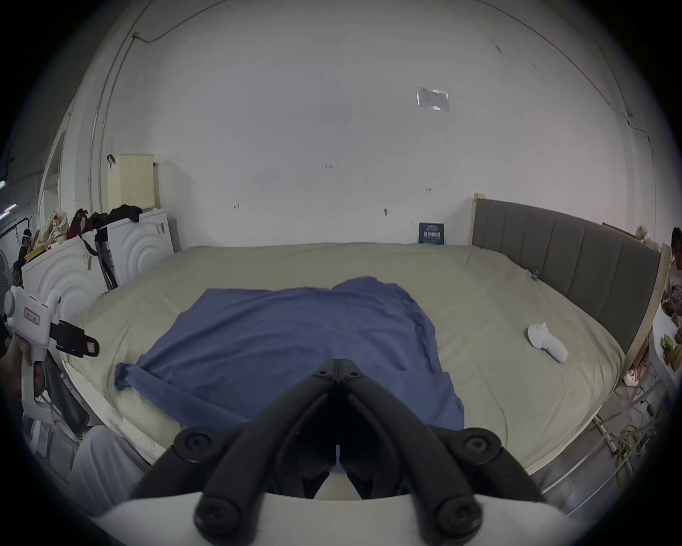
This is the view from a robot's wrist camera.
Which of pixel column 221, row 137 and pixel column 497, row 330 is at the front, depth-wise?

Of pixel column 221, row 137 and pixel column 497, row 330, the shallower in depth is pixel column 497, row 330.

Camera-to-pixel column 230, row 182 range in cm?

The depth of pixel column 230, row 182 is 112.9 cm.

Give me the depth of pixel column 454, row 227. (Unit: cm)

Along the camera's viewing axis, pixel column 454, row 227 is 117.4 cm out.

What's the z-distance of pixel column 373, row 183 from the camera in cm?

The picture puts pixel column 373, row 183 at a depth of 111.3 cm.

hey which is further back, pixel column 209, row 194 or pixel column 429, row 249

In terms of distance to the camera, between pixel column 209, row 194 and pixel column 429, row 249 the larger belongs to pixel column 209, row 194.

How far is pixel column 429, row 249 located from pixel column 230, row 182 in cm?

distance from pixel column 429, row 249 to pixel column 230, row 182 is roughly 130.3 cm

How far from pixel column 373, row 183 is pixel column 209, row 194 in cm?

A straight line from pixel column 209, row 194 to pixel column 373, row 183 would be 112.3 cm long.

